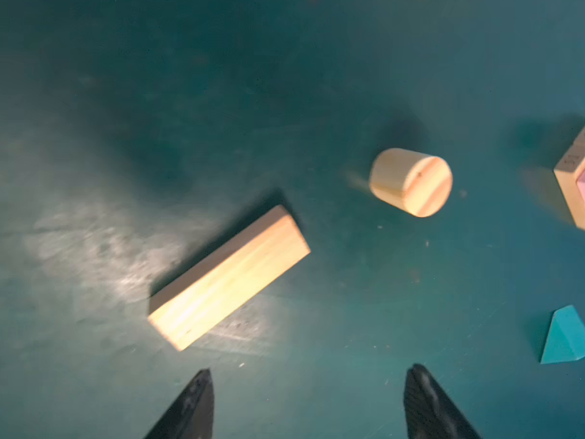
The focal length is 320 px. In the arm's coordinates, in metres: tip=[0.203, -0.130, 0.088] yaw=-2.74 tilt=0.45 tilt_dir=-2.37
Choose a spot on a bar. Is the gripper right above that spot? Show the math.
Bar: at (228, 278)
Spot straight below the gripper: (251, 271)
Error right in the image ≈ -0.011 m
Error up in the image ≈ -0.002 m
Image right, in the arm's axes = (cos(yaw), sin(yaw)) = (cos(-2.74), sin(-2.74)) = (-0.920, -0.391)
Image up, in the arm's axes = (-sin(yaw), cos(yaw)) = (0.391, -0.920)
Move = error right · image right + error up · image up = -0.011 · (-0.920, -0.391) + (-0.002) · (0.391, -0.920) = (0.009, 0.006) m
New position = tip + move = (0.203, -0.130) + (0.009, 0.006) = (0.212, -0.124) m
Distance to move = √(0.009² + 0.006²) = 0.011 m
Lined up (within 0.02 m)? 0.011 < 0.02, so yes
